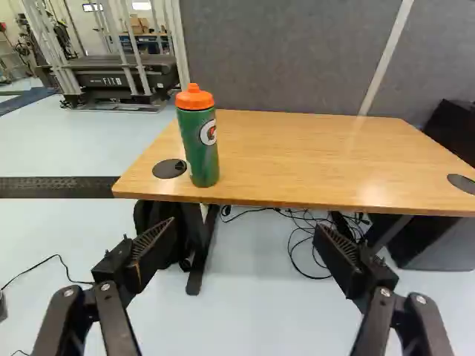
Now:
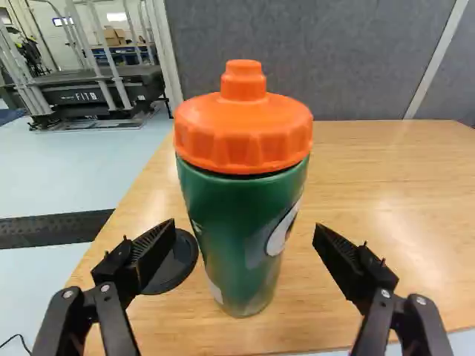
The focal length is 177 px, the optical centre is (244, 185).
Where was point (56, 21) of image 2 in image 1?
[85, 6]
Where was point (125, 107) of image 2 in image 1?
[146, 93]
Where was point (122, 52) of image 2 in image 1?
[144, 40]
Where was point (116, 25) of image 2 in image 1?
[140, 14]
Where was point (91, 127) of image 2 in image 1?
[114, 109]
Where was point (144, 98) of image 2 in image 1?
[162, 86]
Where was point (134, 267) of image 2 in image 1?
on the gripper
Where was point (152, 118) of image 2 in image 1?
[168, 104]
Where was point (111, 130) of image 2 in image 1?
[132, 113]
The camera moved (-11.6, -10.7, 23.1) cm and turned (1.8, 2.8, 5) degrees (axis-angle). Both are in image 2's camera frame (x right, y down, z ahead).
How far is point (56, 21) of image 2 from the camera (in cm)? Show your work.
Match in image 1: (85, 6)
Lens distortion: too large to triangulate
Depth by eye: about 405.9 cm
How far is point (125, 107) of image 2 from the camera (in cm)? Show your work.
Match in image 1: (146, 93)
Lens distortion: small
With the camera's turn undone = (146, 93) rotated by (-1.8, -2.8, -5) degrees = (128, 107)
Shift in x = 128 - 125 = 3 px, too small to triangulate
Depth by eye: about 210.2 cm
